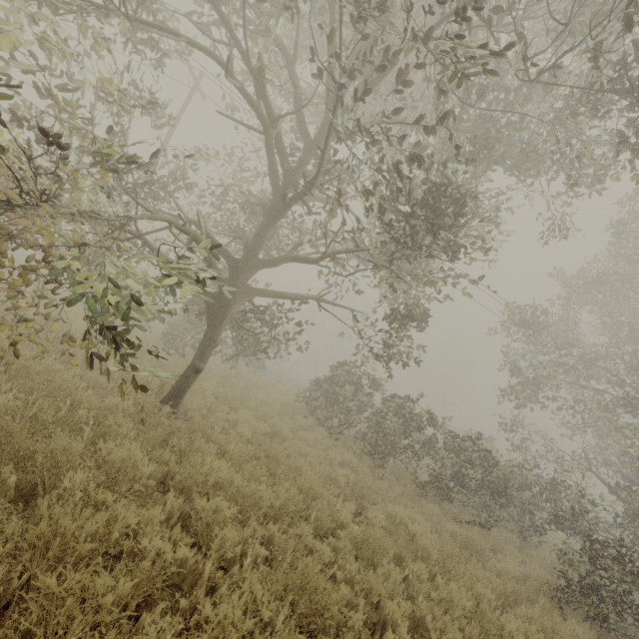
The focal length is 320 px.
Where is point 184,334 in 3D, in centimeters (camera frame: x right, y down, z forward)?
(-579, 66, 1367)

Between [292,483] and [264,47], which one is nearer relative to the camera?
[292,483]

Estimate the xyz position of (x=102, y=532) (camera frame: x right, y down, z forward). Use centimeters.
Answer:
(-220, 216, 324)

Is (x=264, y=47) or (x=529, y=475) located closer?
(x=264, y=47)

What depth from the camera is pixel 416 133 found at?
8.68 metres

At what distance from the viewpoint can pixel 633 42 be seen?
344 cm

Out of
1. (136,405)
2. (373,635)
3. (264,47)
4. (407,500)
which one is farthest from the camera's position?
(407,500)

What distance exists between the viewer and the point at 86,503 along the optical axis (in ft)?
11.8

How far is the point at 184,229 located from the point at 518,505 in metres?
14.9

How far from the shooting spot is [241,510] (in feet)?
16.1

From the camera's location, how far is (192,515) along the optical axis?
440 centimetres

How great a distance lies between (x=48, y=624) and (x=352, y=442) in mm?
11110

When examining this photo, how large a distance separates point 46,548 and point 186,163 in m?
8.73

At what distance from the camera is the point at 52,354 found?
23.4ft

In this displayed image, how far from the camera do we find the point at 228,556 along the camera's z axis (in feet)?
13.1

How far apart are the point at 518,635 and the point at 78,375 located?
9.32 m

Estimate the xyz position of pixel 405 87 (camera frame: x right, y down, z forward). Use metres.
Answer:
(1.19, -3.21, 4.42)

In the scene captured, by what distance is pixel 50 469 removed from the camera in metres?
3.74

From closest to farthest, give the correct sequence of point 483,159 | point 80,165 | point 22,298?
1. point 80,165
2. point 22,298
3. point 483,159

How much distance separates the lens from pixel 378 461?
11.4 m

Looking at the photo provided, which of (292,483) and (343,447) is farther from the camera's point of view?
(343,447)

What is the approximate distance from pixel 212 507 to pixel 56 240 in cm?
394

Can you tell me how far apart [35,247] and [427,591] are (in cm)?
736
